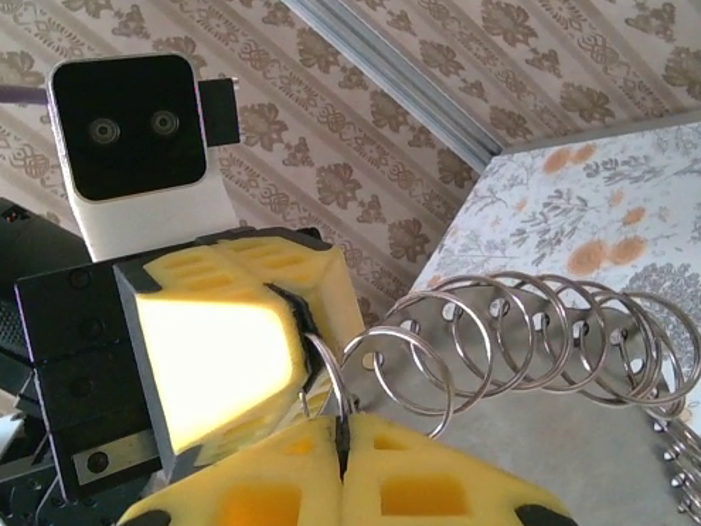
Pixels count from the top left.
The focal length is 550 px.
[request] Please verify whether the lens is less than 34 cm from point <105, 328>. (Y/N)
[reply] Y
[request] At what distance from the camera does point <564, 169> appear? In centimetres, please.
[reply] 64.0
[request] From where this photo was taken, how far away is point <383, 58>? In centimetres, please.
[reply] 77.5
